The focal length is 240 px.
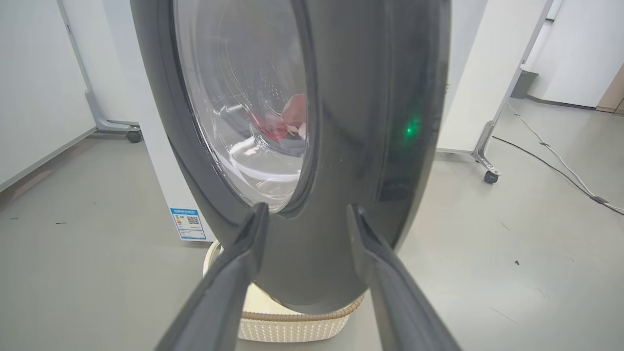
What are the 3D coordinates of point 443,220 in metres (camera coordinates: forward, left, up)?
(0.809, -0.446, -0.164)

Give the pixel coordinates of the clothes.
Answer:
(273,126)

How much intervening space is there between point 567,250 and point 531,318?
367mm

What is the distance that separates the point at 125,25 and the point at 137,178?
2.208 feet

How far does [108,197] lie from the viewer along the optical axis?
0.769 m

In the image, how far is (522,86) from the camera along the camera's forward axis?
2515 millimetres

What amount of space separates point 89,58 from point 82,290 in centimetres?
90.9

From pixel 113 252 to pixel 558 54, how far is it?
3653mm

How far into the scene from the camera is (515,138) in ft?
5.036

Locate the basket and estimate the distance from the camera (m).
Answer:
[292,326], 0.383 m

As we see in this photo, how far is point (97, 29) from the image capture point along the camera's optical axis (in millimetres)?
854

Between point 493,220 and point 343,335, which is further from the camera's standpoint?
point 493,220

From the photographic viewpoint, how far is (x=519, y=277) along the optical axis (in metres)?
0.628

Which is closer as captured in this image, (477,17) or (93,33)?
(477,17)

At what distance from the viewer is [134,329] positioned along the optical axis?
0.456 meters

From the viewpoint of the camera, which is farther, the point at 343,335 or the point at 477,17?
the point at 343,335

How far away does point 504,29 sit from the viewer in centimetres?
84.8

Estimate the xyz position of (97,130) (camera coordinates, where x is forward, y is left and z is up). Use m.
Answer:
(1.040, 0.977, 0.192)

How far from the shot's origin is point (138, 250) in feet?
2.004
